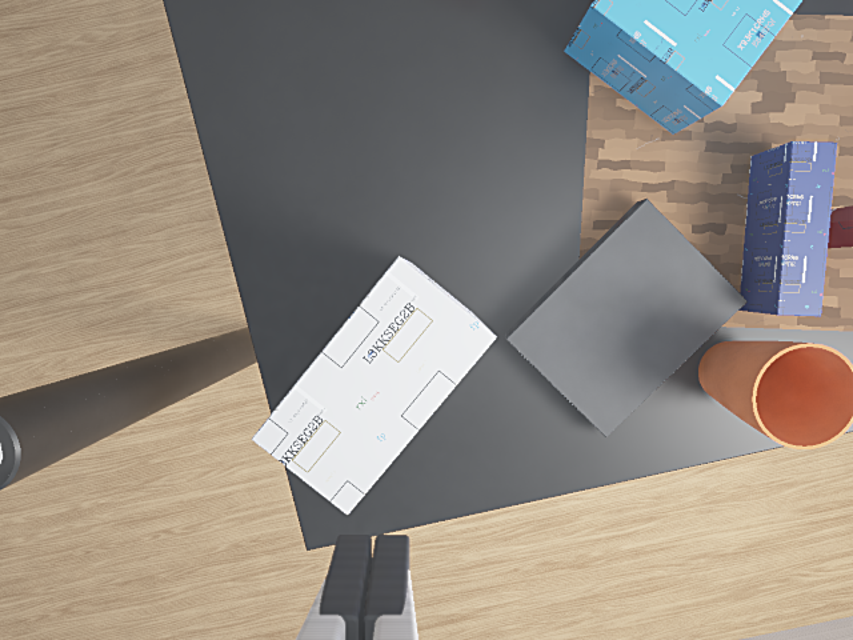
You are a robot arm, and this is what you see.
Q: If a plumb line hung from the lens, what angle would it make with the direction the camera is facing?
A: 5°.
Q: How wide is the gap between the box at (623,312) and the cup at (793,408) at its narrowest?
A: 1.5 cm.
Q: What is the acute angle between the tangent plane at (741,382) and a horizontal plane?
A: 86°.
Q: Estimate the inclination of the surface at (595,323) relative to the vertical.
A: 90°.
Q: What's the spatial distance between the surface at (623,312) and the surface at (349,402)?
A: 29.2 cm.
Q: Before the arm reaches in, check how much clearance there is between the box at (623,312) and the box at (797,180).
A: 0.5 cm.
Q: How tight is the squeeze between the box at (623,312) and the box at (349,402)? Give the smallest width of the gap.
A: 3.7 cm.
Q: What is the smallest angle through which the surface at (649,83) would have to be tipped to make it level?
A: 90°.
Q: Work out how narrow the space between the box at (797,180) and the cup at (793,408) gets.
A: 2.2 cm.
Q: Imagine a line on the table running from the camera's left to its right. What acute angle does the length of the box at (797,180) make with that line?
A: 88°.
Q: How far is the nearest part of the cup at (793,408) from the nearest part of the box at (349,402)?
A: 21.7 cm.
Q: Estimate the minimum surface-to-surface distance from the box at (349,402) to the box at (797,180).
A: 25.9 cm.
